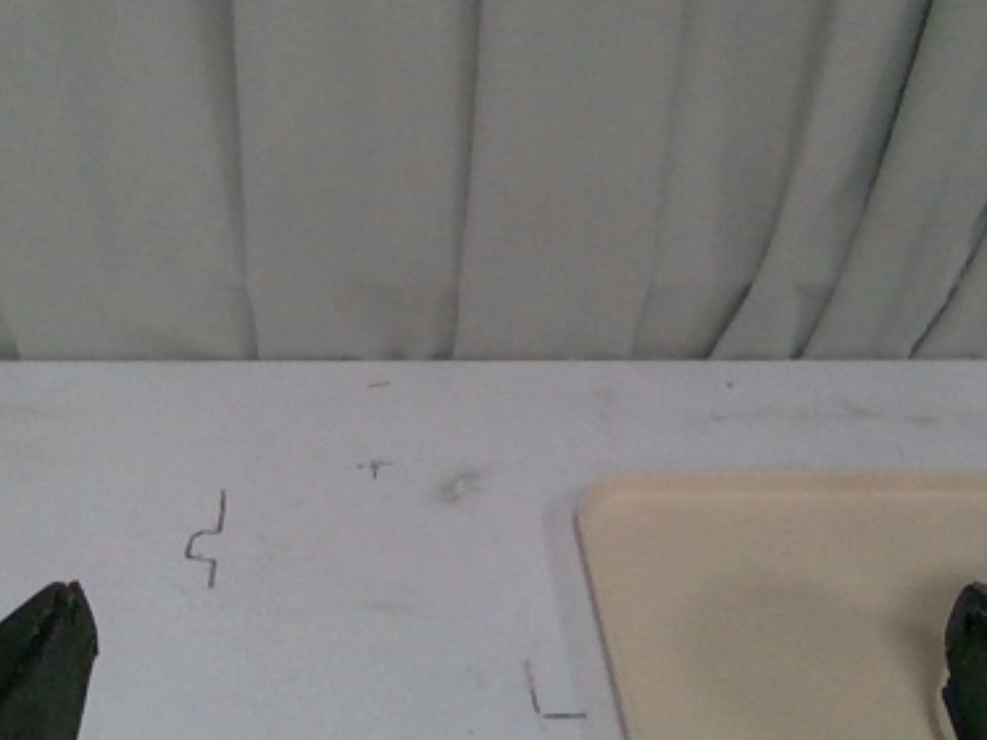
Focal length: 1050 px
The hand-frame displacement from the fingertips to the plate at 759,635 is 0.144 metres to the right, 0.251 metres down and 0.252 metres forward.
